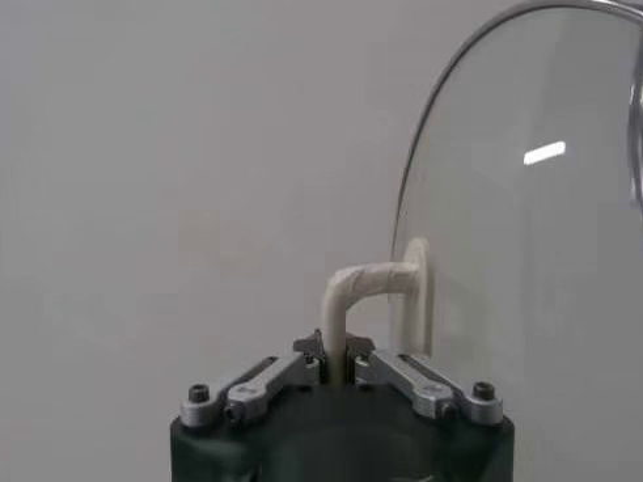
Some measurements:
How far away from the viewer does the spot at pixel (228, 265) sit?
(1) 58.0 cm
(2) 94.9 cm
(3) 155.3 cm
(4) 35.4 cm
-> 1
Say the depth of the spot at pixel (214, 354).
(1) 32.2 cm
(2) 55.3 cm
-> 2
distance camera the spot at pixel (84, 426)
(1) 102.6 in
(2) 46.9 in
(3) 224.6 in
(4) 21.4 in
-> 4
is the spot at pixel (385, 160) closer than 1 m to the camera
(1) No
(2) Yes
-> 2
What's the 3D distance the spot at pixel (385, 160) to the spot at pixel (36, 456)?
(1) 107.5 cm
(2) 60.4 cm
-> 2
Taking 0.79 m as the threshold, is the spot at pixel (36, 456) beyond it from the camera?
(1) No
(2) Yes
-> 1
